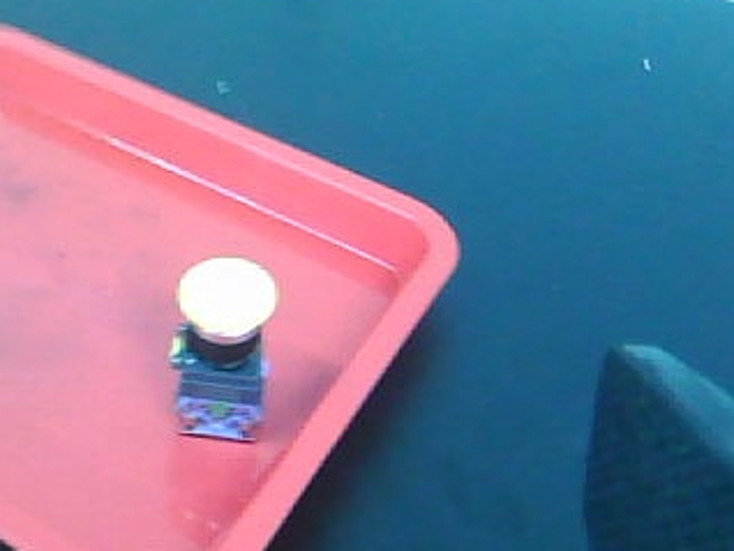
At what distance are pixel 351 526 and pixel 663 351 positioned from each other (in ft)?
0.621

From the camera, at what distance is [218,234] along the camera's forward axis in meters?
0.586

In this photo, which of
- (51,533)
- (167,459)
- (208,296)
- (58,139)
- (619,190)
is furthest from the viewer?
(619,190)

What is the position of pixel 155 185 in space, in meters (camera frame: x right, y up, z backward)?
(-0.113, 0.048, -0.605)

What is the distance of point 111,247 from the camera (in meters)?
0.565

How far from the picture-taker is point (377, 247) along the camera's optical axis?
22.99 inches

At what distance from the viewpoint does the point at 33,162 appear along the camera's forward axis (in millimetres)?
605

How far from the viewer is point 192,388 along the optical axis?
1.548 feet

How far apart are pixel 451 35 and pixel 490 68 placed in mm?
42

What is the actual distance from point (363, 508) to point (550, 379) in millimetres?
119

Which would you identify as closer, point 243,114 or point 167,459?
point 167,459

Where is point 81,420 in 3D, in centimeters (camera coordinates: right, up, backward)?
(-12.1, -6.2, -48.7)

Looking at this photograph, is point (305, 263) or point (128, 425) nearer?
point (128, 425)

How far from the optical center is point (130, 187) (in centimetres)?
60.2

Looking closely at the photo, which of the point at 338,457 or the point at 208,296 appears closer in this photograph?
the point at 208,296

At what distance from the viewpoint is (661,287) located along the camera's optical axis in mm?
609

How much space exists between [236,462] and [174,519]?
38 millimetres

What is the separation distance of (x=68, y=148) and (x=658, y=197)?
0.333 metres

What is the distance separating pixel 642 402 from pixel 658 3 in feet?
2.535

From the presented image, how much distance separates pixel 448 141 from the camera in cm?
67.4

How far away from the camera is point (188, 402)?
1.565 ft

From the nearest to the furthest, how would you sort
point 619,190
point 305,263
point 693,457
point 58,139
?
1. point 693,457
2. point 305,263
3. point 58,139
4. point 619,190

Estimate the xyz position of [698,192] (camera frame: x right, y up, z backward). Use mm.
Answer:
(187, 49, -672)
